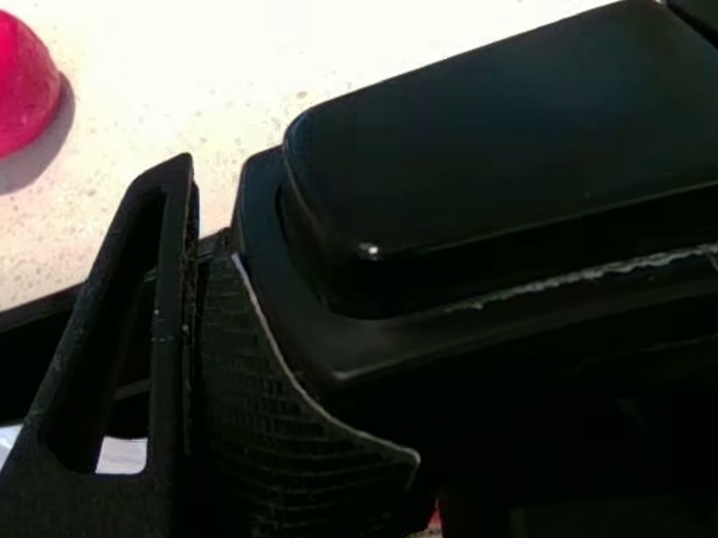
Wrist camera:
1. between the point at <68, 104> and the point at <551, 537> which is further from camera
The point at <68, 104>.
2. Farther one, the point at <446, 23> or the point at <523, 513>?
The point at <446, 23>.
3. What's the range from the camera to the point at <523, 510>?
9.5 cm.
4. Depth estimate for the point at <274, 70>, please.
41.5 cm.
5. Find the distance between the point at <77, 75> and the camera.
46.7 cm.
6. Distance of the point at <274, 70> relative to the point at <523, 513>?
34.5 cm.
